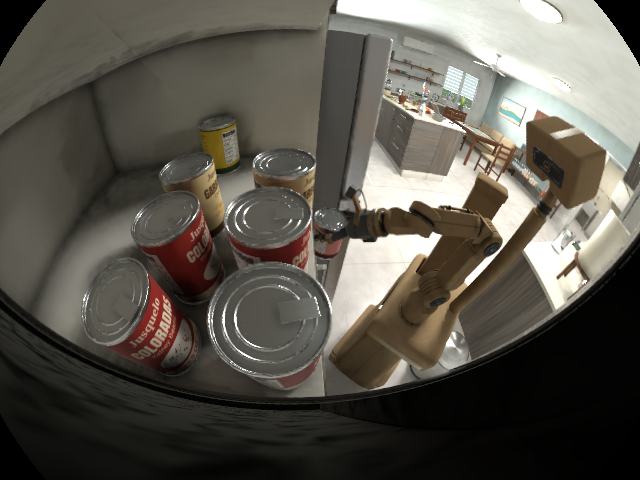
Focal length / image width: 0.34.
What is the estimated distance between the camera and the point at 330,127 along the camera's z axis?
506 millimetres

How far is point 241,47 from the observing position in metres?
0.29

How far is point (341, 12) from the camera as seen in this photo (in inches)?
106.66

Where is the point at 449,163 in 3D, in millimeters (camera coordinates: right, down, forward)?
(1939, -1146, 2757)

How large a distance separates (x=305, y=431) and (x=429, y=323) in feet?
2.35

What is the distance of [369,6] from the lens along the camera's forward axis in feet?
6.83

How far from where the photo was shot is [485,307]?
1102 mm

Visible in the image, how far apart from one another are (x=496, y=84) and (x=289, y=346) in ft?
26.27

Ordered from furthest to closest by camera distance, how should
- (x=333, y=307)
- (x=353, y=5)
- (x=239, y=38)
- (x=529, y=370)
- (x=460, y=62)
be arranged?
1. (x=460, y=62)
2. (x=353, y=5)
3. (x=333, y=307)
4. (x=239, y=38)
5. (x=529, y=370)

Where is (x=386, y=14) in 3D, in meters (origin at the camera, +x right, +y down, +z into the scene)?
(1.213, -4.114, 2.343)

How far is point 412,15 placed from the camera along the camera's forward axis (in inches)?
79.58

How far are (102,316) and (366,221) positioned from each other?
425 mm

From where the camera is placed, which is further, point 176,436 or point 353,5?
point 353,5

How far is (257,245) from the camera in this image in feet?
0.51

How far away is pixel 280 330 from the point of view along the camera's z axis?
0.389ft

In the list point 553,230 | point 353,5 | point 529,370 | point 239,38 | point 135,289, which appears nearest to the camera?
point 529,370

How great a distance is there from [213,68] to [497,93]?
25.244 feet

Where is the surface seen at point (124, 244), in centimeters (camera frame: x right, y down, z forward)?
(-33.4, 0.8, 27.0)

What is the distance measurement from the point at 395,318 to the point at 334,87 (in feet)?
2.30

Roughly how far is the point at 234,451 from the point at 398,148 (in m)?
3.25

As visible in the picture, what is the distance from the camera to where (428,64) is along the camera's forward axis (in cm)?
388.6

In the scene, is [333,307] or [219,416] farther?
[333,307]

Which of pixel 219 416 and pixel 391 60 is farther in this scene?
pixel 391 60
